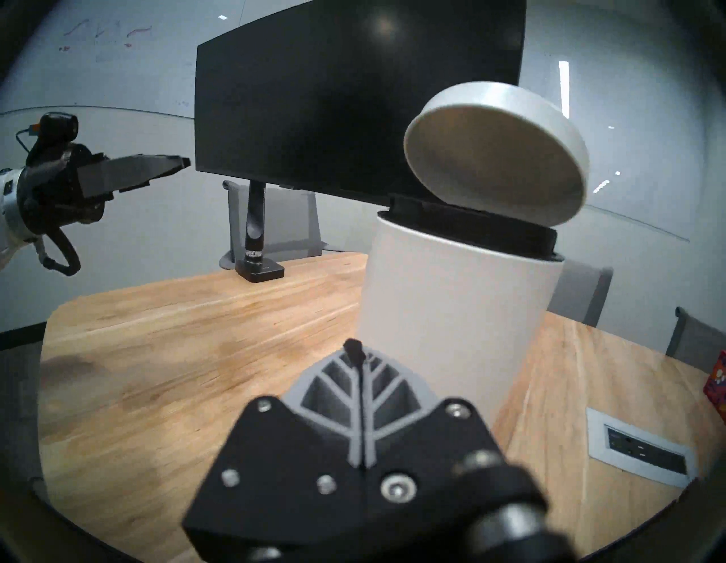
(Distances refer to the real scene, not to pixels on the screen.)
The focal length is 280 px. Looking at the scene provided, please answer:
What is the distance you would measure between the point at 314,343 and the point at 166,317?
0.26 meters

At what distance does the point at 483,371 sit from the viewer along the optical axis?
199 mm

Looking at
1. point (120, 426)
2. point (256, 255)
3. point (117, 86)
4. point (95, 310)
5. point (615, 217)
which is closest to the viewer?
point (120, 426)

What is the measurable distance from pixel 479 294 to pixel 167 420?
1.054 feet

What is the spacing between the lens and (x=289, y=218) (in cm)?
124.7

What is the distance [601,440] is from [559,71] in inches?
112.37

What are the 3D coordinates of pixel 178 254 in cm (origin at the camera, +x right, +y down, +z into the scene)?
(-117.1, -14.1, 169.0)

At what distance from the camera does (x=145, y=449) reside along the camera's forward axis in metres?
0.22

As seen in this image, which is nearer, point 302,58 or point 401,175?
point 401,175

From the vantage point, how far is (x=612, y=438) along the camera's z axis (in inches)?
12.23

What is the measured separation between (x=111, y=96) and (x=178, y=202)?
2.314 feet

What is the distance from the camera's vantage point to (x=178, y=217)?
5.322ft

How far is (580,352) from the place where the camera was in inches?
22.19

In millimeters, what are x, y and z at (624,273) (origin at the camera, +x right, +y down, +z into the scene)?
(2151, -17, 1895)

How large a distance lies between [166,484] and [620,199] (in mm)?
2881

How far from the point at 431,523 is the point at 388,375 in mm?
57

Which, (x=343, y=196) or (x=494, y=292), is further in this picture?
(x=343, y=196)

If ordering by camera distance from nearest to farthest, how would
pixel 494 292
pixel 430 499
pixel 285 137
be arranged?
pixel 430 499 < pixel 494 292 < pixel 285 137

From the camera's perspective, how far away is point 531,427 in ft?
1.09

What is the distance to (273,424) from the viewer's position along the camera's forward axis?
6.8 cm

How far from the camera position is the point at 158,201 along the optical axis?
4.897 feet

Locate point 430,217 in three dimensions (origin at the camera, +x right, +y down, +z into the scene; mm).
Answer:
(49, -40, 188)

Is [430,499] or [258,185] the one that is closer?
[430,499]
